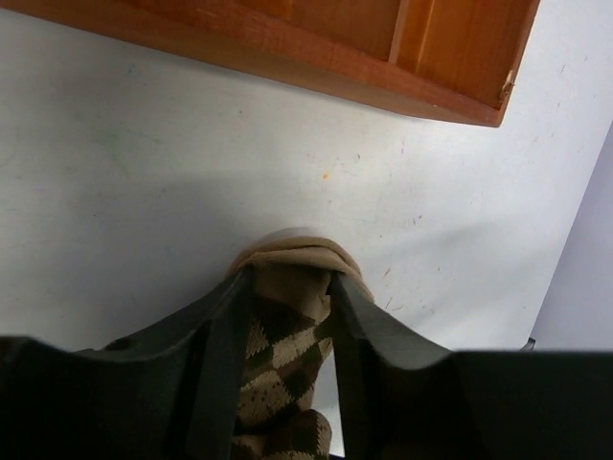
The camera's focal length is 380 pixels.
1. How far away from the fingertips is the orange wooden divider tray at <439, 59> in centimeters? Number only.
12.3
